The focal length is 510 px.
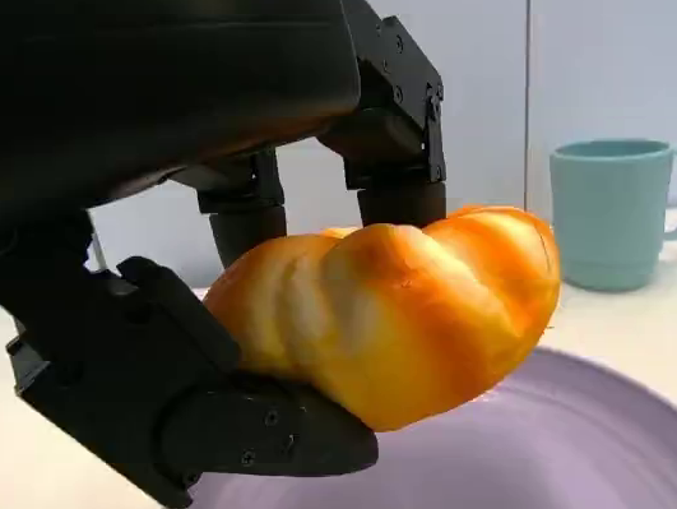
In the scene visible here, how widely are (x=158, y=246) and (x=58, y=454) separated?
0.740ft

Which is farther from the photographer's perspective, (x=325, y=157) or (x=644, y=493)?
(x=325, y=157)

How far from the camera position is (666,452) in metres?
0.179

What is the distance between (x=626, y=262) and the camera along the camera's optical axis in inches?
12.40

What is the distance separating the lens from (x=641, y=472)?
18.1cm

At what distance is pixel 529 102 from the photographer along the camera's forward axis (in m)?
0.421

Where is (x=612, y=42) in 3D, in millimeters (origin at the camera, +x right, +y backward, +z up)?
(231, -403, 180)

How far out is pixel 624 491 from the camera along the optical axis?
0.584ft

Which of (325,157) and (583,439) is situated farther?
(325,157)

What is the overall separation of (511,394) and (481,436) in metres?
0.028

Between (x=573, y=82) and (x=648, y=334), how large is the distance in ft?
0.789

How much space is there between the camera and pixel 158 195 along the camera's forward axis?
0.434 meters

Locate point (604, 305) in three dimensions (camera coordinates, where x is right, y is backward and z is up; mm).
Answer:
(171, -313, -33)

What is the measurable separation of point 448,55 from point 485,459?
31.8cm

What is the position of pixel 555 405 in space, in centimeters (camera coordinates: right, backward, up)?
(9.7, -22.1, -6.8)

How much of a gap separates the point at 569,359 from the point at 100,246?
390mm

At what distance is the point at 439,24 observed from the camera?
0.392 metres

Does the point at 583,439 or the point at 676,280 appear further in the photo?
the point at 676,280

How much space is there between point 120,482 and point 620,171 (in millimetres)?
310

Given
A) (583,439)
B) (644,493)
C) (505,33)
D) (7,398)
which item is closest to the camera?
(644,493)

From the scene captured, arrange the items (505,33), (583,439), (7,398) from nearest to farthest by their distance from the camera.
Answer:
(583,439) → (7,398) → (505,33)

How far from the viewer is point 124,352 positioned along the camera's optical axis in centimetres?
8.4

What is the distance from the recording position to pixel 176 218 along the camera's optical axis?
44.3 cm
